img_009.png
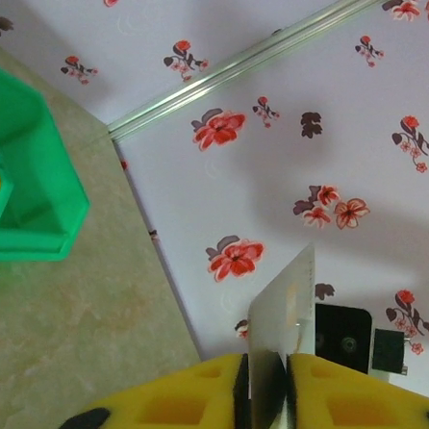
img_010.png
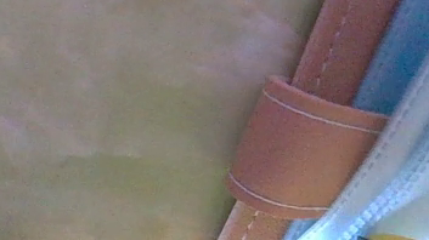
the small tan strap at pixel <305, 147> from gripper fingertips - 1.3 inches
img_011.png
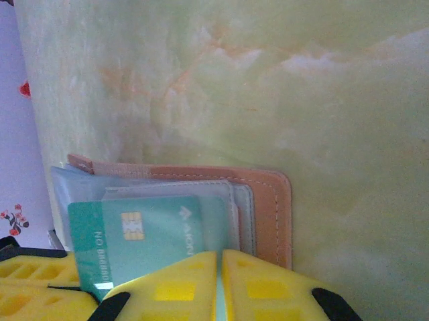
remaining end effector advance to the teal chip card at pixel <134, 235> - 0.4 inches
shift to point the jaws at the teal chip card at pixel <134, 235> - 1.3 inches to the left, 0.1 inches up
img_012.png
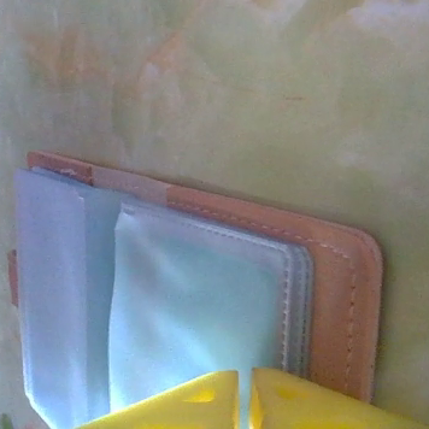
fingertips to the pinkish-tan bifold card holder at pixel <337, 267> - 1.3 inches
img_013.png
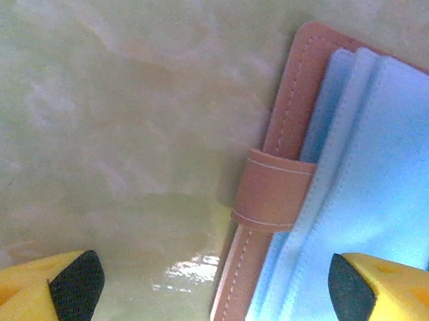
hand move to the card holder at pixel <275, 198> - 0.7 inches to the right, 0.6 inches up, 0.2 inches forward
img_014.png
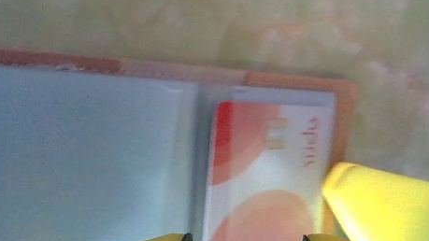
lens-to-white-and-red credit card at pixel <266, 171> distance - 5.2 inches
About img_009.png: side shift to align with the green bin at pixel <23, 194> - 10.4 inches to the left
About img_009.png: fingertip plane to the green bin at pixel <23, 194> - 11.6 inches
